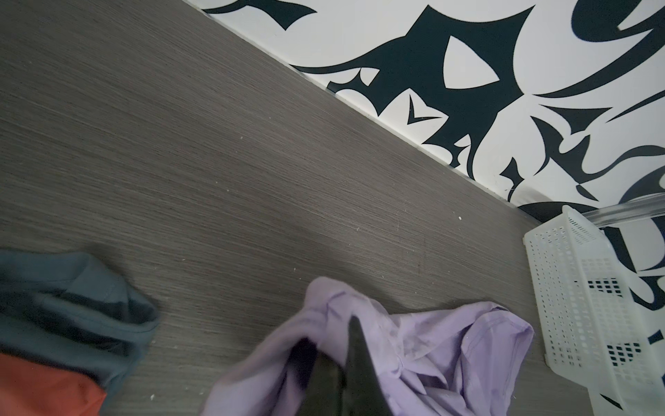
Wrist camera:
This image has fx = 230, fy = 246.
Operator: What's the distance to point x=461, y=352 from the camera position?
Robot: 35.3 centimetres.
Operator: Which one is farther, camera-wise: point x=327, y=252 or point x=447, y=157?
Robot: Point x=447, y=157 is further.
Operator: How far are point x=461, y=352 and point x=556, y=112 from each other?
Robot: About 43.1 centimetres.
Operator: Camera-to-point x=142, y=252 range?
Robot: Roughly 22.3 centimetres from the viewpoint.
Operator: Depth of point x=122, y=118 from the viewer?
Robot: Depth: 25.2 centimetres.
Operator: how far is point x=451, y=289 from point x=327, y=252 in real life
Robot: The distance is about 24.5 centimetres.
